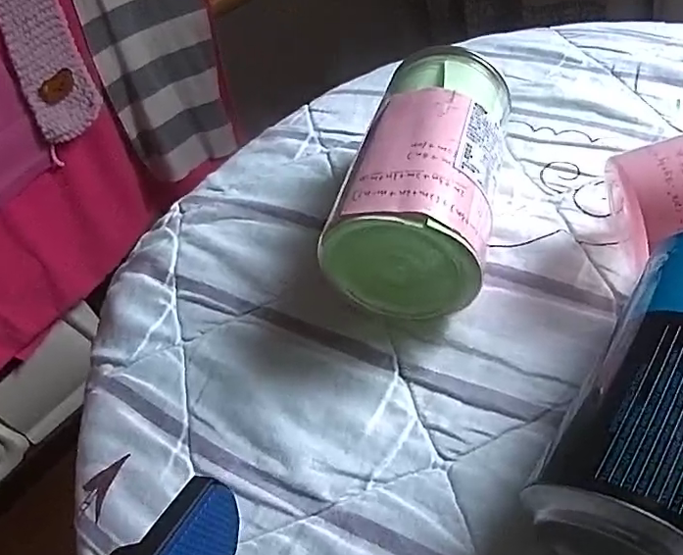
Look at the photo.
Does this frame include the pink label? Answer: yes
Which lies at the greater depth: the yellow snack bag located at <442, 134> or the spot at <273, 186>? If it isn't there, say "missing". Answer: missing
